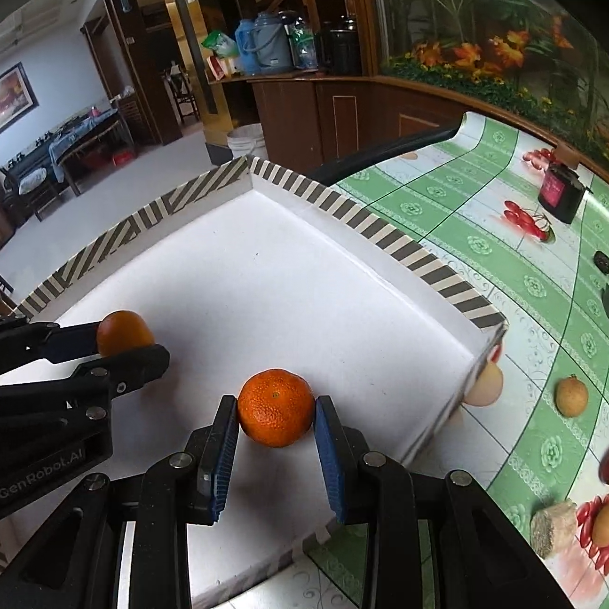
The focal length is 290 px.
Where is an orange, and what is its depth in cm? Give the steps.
Pixel: (274, 401)
Edges: (240, 392), (311, 423)
Size in the image = sqrt((311 - 240)^2 + (423 - 392)^2) = 77 px
True size: about 3.2 cm
Depth = focal length * true size / size in the image = 290 * 3.2 / 77 = 12.1 cm
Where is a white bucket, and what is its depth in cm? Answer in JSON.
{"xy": [243, 140], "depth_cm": 145.6}
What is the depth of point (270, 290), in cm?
17.8
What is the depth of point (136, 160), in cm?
270.6
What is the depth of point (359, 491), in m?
0.07
